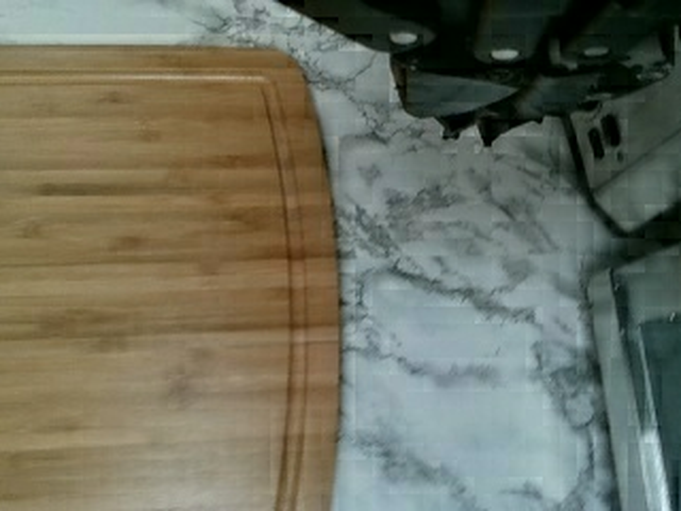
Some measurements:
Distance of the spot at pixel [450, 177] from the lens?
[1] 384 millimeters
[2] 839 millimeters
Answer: [1]
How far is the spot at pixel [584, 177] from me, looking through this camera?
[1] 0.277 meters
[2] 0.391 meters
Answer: [2]
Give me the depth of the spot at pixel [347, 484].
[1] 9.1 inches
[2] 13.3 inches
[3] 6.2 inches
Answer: [2]
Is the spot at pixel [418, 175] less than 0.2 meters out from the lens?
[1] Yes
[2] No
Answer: [2]
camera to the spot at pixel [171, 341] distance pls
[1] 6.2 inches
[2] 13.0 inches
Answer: [2]
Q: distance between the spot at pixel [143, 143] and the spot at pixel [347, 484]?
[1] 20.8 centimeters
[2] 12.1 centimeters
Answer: [1]
